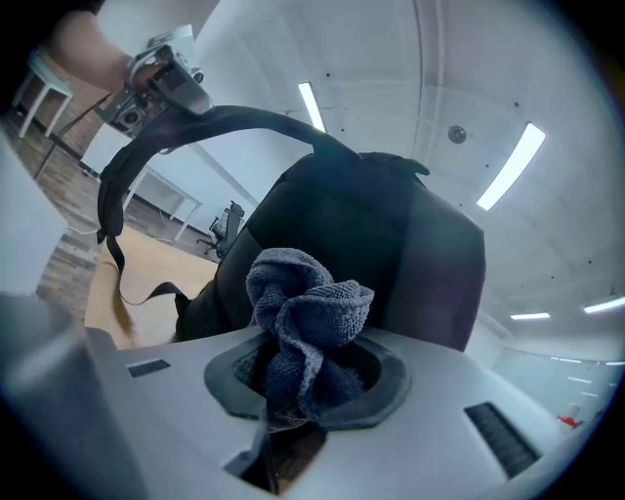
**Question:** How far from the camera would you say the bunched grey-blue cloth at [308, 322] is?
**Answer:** The depth is 0.07 m.

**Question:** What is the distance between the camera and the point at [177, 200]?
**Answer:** Close to 2.27 m.

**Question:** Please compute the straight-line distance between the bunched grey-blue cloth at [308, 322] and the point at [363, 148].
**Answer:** It comes to 3.39 m.

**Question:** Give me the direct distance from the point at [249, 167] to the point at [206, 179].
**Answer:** About 0.98 m, straight-line.

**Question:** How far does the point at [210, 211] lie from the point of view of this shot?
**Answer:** I'd estimate 2.90 m.

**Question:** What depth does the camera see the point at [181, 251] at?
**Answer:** 0.46 m from the camera.

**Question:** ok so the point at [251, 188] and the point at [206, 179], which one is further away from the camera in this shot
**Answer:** The point at [251, 188].

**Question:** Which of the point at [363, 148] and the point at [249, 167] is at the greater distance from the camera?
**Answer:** The point at [249, 167] is farther.

